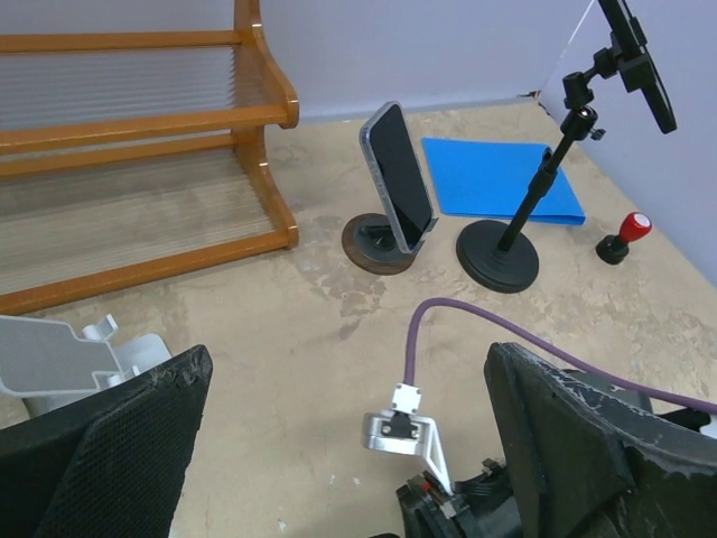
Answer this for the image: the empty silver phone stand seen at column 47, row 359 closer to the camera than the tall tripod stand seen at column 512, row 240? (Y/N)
Y

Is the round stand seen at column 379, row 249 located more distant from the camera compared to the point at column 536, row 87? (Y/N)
N

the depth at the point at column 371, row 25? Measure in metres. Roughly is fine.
0.65 m

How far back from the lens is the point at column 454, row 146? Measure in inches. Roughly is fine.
29 in

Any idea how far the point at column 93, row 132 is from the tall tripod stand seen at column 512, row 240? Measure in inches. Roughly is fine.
18 in

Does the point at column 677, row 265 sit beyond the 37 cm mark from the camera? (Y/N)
Y

